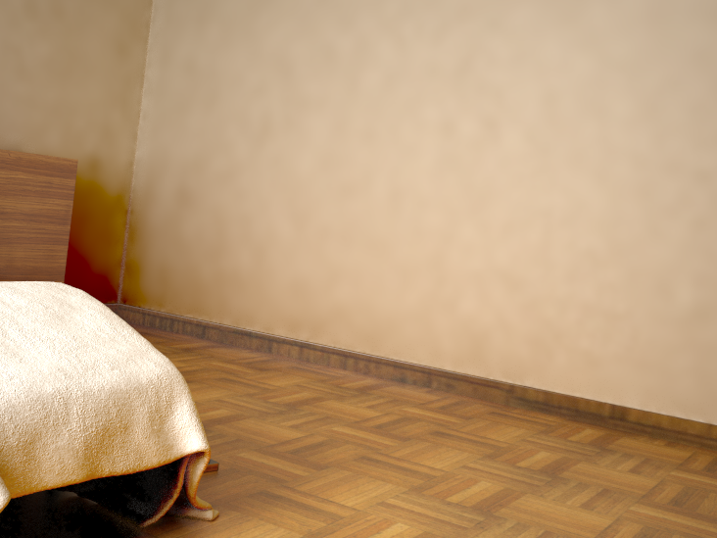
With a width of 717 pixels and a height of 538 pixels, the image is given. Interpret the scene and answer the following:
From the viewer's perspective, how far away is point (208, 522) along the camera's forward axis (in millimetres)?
2141

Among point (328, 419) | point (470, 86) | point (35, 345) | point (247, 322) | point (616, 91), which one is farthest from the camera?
point (247, 322)

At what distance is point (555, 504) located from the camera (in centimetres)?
258

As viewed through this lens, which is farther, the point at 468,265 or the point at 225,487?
the point at 468,265

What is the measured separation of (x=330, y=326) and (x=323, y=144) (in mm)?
928

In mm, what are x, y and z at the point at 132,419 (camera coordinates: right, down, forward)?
(-481, 318, 1881)

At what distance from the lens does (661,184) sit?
355cm

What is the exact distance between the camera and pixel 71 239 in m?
4.83

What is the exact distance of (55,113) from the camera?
15.1 ft

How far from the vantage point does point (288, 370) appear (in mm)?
4159

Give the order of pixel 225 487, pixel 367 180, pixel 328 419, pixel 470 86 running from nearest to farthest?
pixel 225 487, pixel 328 419, pixel 470 86, pixel 367 180

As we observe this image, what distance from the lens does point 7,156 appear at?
3.90m

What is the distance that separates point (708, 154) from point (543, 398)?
4.03ft

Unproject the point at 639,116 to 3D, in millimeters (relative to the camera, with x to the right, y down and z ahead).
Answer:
(1173, -638, 3594)

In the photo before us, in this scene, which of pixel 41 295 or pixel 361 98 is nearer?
pixel 41 295

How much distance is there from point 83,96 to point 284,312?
167cm

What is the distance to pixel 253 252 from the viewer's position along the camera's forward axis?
4664 millimetres

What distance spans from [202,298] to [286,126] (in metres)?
1.08

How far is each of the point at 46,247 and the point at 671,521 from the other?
299cm

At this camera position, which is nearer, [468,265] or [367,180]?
[468,265]

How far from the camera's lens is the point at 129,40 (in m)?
4.97

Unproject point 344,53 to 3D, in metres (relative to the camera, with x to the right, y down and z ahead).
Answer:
(-0.07, -1.11, 4.36)

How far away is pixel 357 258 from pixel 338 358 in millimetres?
504
